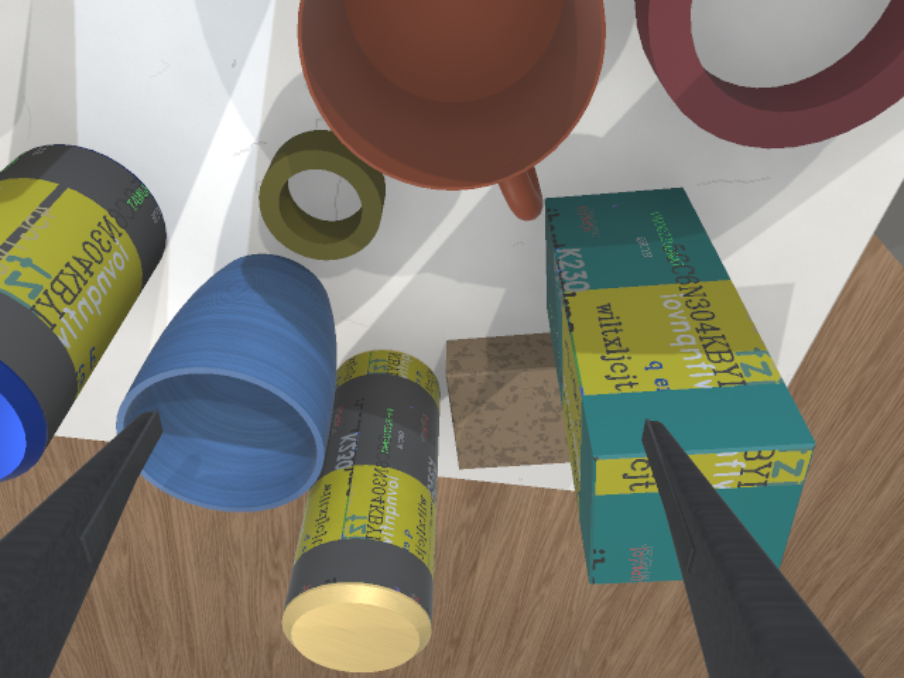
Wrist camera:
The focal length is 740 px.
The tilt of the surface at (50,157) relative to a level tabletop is 90 degrees.
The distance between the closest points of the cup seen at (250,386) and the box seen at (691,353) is 8.7 centimeters.
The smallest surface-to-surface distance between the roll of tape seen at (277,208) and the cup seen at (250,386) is 1.1 centimeters.
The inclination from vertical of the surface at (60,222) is 0 degrees.
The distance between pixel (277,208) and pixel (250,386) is 9.0 centimeters.
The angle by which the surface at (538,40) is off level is 0 degrees.
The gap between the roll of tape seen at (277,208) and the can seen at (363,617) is 5.9 centimeters.
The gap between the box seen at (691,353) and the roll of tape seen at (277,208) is 6.5 centimeters.
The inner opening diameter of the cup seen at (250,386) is 6.8 centimeters.
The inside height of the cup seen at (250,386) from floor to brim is 8.6 centimeters.
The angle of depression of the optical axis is 52 degrees.
